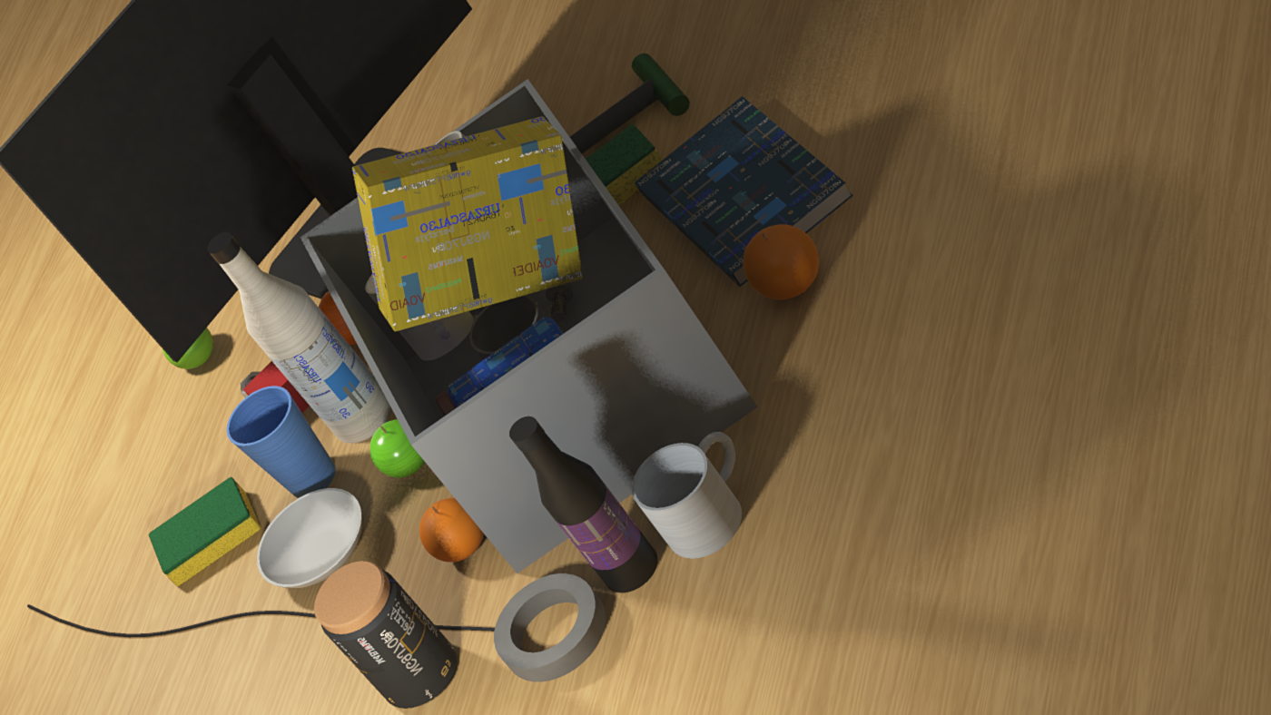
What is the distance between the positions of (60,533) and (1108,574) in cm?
132.0

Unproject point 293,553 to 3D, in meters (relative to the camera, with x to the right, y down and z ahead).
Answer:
(-0.371, 0.212, 3.072)

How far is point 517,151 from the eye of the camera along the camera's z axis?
2.869m

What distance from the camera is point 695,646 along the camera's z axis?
8.938ft

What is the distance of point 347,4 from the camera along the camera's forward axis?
10.839 feet

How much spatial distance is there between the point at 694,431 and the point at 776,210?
0.981 feet

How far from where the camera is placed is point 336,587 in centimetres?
278.6

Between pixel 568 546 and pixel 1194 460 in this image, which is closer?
pixel 1194 460

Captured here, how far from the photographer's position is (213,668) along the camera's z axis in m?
3.019

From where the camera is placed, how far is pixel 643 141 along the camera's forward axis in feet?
10.490

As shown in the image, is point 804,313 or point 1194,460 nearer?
point 1194,460

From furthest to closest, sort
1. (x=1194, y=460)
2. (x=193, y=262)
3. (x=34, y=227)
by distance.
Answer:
(x=34, y=227)
(x=193, y=262)
(x=1194, y=460)

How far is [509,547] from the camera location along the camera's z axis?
2.877 m

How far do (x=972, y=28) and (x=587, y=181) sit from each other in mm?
458

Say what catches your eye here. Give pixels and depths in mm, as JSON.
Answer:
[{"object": "box", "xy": [468, 222], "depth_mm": 2884}]

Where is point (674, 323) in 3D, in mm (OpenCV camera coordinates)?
(38, -34, 2796)

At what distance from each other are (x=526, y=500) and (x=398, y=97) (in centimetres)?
72.6

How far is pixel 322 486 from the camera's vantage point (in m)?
3.120
